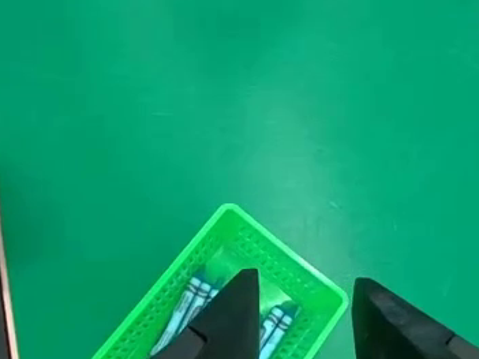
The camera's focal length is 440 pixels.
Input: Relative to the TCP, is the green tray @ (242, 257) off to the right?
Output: no
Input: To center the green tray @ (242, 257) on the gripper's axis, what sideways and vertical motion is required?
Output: 28 mm left; 96 mm down
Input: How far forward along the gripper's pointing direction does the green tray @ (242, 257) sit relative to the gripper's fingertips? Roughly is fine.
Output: roughly 227 mm
